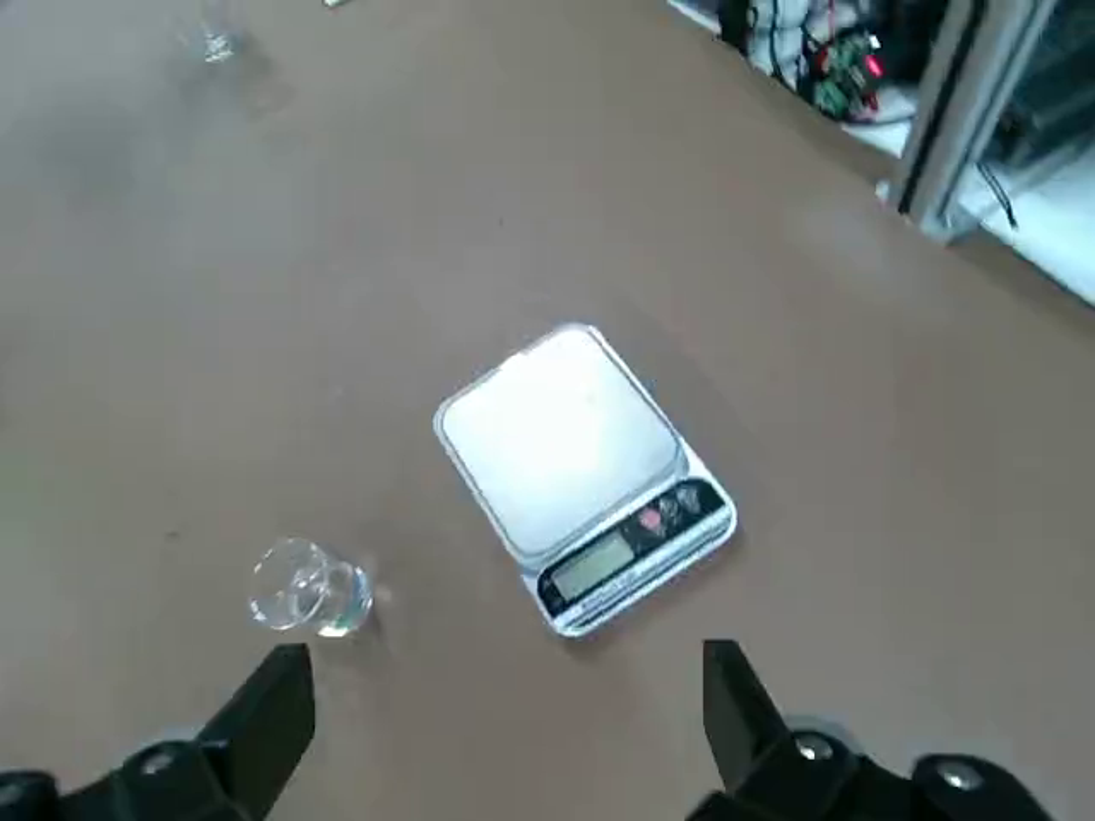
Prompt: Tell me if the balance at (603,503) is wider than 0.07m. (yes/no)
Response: yes

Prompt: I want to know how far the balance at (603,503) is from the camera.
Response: 44.2cm

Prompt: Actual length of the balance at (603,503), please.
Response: 19.8cm

